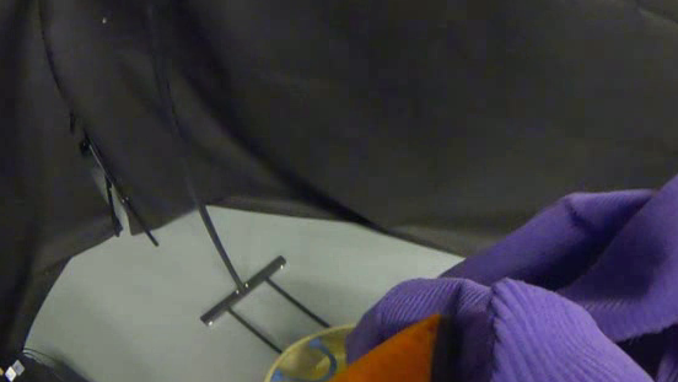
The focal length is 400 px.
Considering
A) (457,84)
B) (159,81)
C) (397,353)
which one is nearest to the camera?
(397,353)

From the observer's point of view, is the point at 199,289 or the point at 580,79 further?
the point at 199,289

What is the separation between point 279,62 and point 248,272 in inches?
23.43

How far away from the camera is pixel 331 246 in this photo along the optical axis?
39.61 inches

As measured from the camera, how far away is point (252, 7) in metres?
0.63

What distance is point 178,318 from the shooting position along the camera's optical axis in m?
0.96

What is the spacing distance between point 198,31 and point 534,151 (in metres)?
0.72

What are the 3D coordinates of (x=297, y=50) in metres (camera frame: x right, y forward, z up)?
(-0.086, 0.669, 0.278)

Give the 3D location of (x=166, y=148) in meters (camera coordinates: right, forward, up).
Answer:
(-0.456, 0.949, 0.104)

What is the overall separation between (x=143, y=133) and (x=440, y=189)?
75.2 cm

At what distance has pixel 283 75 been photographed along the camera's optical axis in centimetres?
71.3

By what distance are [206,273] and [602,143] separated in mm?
1030

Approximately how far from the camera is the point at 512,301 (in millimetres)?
105

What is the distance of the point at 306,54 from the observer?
0.67 m

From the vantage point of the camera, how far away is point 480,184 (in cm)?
78.3

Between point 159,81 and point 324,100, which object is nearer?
point 159,81

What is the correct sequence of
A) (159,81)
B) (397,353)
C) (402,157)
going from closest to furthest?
(397,353) → (159,81) → (402,157)

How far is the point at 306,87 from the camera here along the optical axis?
720 mm

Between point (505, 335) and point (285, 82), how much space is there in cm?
70.4

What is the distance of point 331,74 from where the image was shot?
687 mm

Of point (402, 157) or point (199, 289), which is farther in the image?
point (199, 289)

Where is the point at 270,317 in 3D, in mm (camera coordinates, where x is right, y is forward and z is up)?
(-186, 925, -351)

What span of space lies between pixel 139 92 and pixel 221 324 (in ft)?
2.14
